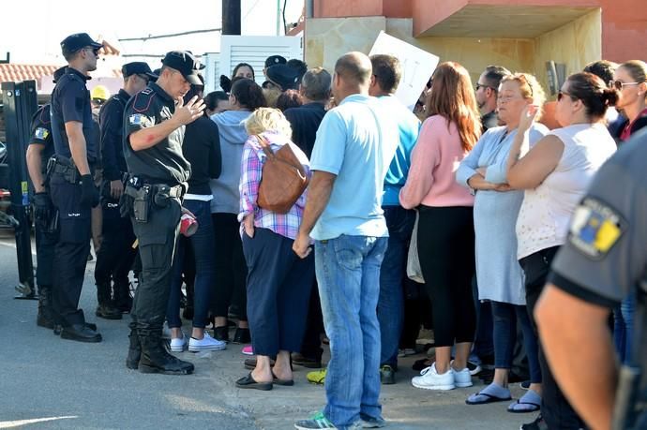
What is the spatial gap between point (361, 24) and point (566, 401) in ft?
38.6

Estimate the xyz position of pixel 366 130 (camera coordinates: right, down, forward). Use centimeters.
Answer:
(22, -43, 878)

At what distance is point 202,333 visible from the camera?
12783 mm

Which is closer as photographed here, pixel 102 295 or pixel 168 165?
pixel 168 165

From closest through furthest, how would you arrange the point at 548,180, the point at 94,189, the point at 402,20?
the point at 548,180
the point at 94,189
the point at 402,20

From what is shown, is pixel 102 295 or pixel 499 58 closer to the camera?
pixel 102 295

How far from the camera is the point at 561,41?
1792 cm

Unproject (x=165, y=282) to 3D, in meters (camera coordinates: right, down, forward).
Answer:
(-1.03, 0.44, 11.26)

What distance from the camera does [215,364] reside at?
12092 mm

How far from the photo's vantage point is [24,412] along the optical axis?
31.8 ft

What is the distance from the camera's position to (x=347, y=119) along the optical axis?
865 cm

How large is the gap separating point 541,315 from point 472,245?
733cm

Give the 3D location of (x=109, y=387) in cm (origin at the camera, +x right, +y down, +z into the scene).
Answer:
(-134, 108, 1079)

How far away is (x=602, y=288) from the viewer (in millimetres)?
3128

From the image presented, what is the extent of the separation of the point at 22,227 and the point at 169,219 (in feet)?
17.8

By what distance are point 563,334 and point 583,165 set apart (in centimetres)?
482

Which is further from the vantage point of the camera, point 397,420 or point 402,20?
point 402,20

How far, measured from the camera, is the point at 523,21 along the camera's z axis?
682 inches

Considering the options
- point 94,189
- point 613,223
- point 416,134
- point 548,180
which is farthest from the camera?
point 94,189

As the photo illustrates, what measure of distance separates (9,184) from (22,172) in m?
0.19

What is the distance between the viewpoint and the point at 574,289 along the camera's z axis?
3.20 m

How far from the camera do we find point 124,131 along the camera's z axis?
1130 centimetres

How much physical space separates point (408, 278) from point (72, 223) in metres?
3.05
